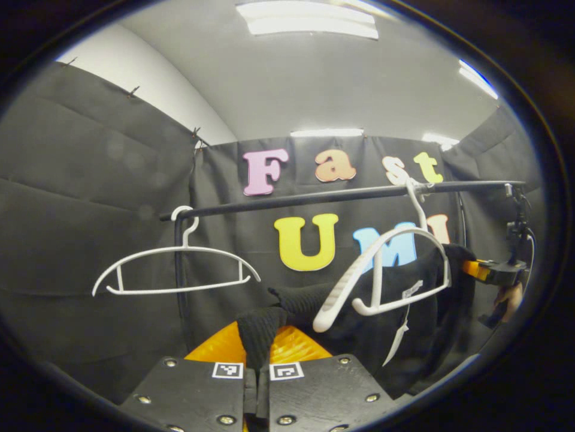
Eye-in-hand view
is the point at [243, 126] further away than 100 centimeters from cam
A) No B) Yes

B

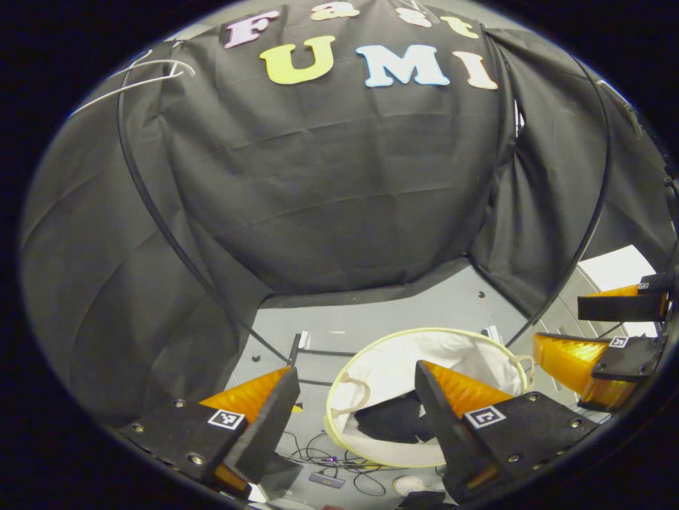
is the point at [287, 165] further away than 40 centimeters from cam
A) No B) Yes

B

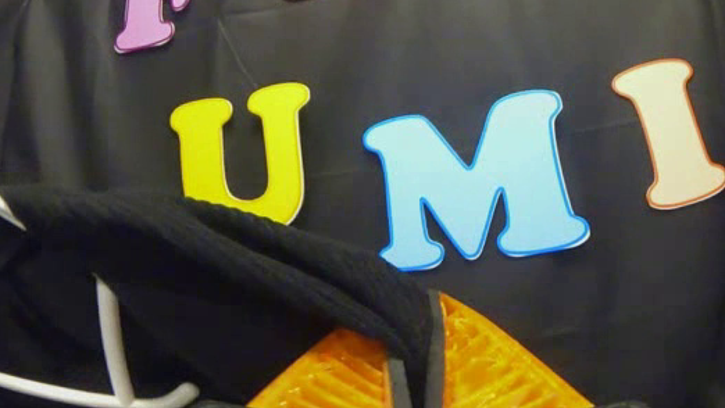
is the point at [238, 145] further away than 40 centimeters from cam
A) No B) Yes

B

